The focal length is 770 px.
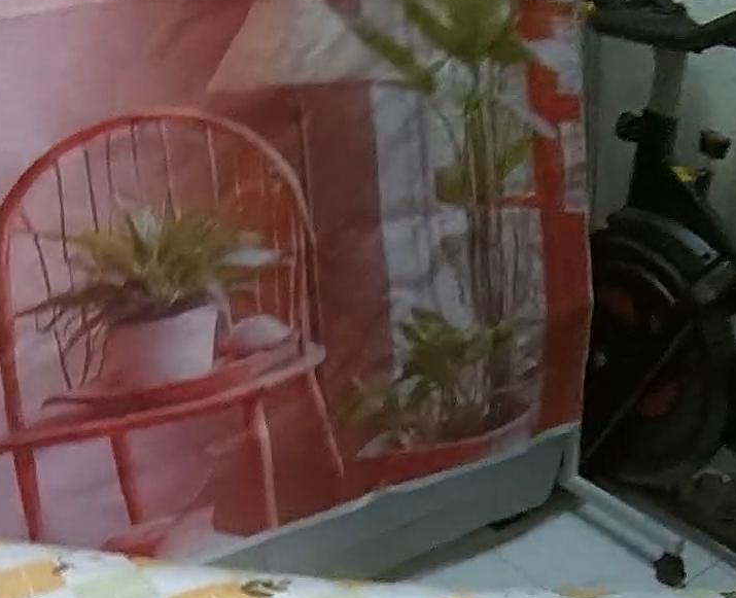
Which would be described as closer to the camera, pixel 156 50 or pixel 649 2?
pixel 156 50

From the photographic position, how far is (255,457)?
103.4 centimetres

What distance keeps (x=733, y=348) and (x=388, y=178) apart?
0.634 meters

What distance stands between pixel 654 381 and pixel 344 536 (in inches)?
24.19

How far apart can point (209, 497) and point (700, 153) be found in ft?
3.110

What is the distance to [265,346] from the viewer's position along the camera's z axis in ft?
3.328

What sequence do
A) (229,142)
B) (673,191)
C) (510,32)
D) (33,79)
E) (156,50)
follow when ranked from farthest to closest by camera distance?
(673,191), (510,32), (229,142), (156,50), (33,79)

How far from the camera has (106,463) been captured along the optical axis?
0.923 m

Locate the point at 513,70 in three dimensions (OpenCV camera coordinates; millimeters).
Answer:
(226, -359, 1141)

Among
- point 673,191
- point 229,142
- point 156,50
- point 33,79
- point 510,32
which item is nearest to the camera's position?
point 33,79

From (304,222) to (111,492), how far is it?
434 mm

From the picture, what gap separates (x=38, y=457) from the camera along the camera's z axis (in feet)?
2.872

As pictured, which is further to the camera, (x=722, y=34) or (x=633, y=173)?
(x=633, y=173)

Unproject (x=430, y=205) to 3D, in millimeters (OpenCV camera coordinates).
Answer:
(91, -137, 1111)

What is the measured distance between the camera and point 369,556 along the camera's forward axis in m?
1.181

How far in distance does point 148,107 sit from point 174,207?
0.128 meters

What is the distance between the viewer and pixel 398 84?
3.434ft

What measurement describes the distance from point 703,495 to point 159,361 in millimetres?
1043

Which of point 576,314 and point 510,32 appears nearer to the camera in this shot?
point 510,32

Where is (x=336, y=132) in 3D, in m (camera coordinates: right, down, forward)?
(-0.038, -0.224, 1.013)

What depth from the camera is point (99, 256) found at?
0.876 metres

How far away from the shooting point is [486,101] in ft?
3.697

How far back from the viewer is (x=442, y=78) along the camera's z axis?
1.082 meters
